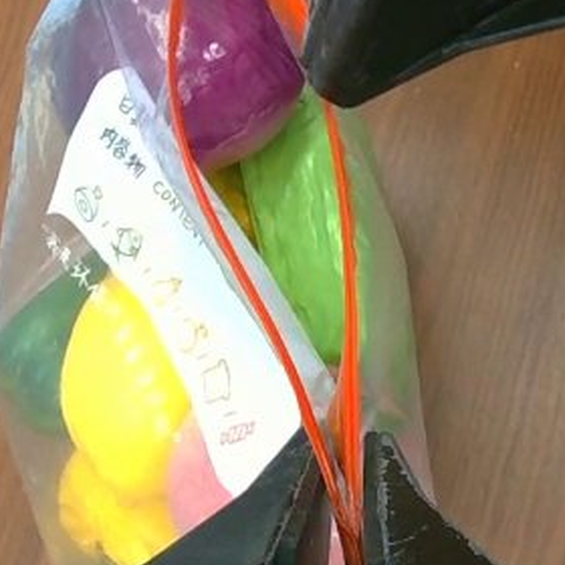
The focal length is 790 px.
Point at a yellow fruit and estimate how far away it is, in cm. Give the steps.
Location: (124, 398)
Edge pixels: (79, 317), (164, 480)
Size in the image = √((164 − 79)² + (480 − 317)²) = 184 px
True size ≈ 5.5 cm
Depth = focal length × true size ÷ size in the image = 790 × 5.5 ÷ 184 = 23.6 cm
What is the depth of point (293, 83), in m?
0.229
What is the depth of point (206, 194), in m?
0.197
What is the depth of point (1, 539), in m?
0.366
